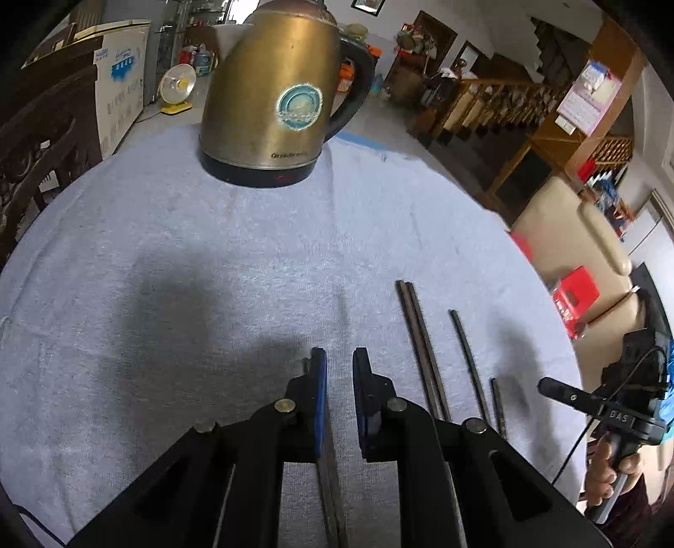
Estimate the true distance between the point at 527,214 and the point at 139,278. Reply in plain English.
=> The straight-line distance between the point at 527,214 and the point at 139,278 is 2.007 m.
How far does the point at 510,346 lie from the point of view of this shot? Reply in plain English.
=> The photo places the point at 510,346 at a depth of 0.275 m.
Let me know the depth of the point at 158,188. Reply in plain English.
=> From where the picture was taken, the point at 158,188 is about 0.226 m away.
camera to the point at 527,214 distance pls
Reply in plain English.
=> The point at 527,214 has a depth from the camera of 1.395 m.
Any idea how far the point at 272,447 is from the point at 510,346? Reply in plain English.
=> The distance separating the point at 272,447 and the point at 510,346 is roughly 0.327 m.
